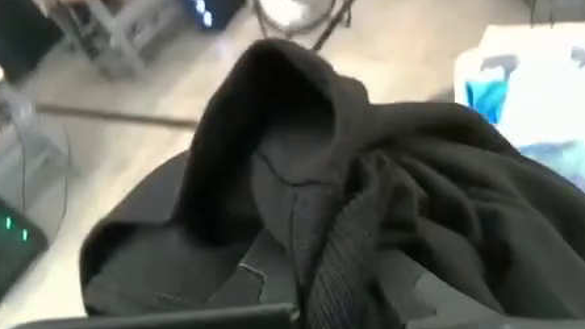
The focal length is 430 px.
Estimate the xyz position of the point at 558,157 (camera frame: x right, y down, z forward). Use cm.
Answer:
(37.6, -1.0, 59.8)

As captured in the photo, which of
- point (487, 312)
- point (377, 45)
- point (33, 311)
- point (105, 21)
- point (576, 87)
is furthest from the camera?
point (105, 21)

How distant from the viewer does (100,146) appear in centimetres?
284.7

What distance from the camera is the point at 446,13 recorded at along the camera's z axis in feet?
7.912

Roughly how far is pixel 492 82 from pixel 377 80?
166.3 centimetres

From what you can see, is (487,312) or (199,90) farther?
(199,90)

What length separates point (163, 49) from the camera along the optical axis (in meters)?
3.559

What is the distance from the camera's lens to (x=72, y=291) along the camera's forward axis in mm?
2036

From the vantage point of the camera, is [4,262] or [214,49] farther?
[214,49]

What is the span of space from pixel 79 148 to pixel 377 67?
6.816 ft

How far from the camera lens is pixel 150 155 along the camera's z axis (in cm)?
256.5

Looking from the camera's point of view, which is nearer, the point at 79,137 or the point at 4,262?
the point at 4,262

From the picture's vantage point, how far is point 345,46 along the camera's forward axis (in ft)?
8.482

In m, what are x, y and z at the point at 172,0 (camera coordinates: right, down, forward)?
(-1.039, -1.424, 3.687)

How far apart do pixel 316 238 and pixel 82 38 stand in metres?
3.667

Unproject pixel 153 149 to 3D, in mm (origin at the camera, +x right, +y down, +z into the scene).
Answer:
(-850, -93, 2597)

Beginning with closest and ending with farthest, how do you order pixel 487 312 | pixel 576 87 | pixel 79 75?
1. pixel 487 312
2. pixel 576 87
3. pixel 79 75

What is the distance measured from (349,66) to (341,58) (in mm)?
108

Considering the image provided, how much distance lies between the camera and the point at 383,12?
267.0 centimetres

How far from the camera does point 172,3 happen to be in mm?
3695

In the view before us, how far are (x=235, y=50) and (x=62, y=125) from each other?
4.864 ft

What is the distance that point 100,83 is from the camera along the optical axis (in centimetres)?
354.4
